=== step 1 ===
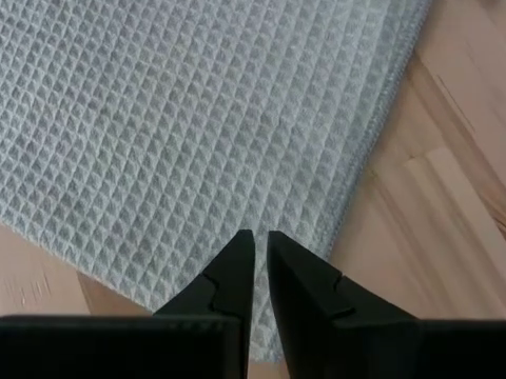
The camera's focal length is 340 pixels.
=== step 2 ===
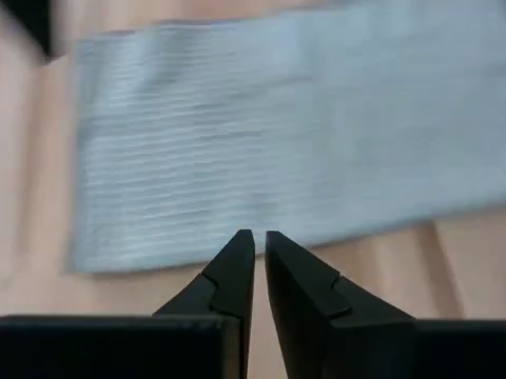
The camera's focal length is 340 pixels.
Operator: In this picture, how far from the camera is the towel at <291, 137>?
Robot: 241 millimeters
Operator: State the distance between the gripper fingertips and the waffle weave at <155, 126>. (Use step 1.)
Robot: 94 millimeters
